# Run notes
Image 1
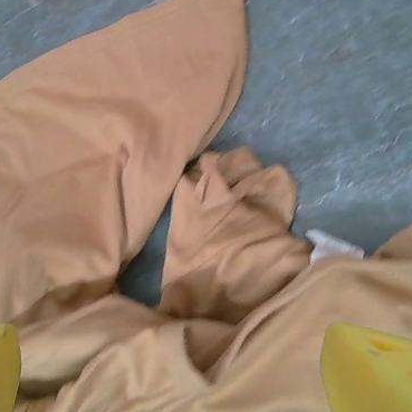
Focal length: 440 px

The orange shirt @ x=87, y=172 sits 34.6 cm from the camera.
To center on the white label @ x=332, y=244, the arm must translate right.
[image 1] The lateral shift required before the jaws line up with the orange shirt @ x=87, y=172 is 6.5 cm left.
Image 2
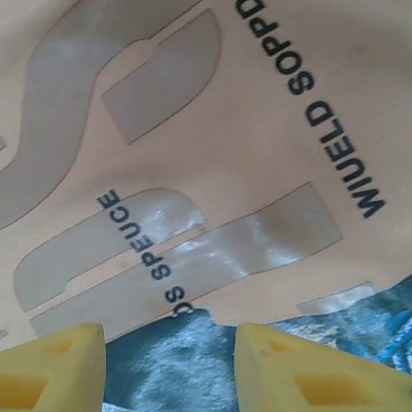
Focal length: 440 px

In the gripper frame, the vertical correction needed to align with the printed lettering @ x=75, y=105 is 3.8 cm up.
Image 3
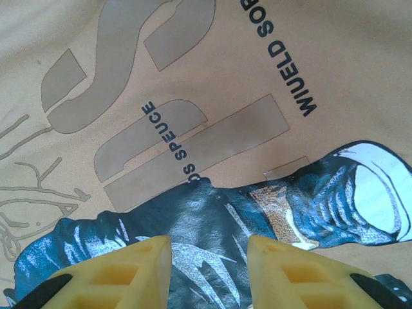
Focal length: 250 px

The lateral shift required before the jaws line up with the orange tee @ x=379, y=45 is 6.1 cm right.
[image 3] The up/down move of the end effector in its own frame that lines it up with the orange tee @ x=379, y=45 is 6.8 cm up.
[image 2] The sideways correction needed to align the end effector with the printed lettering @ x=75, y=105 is 2.6 cm left.
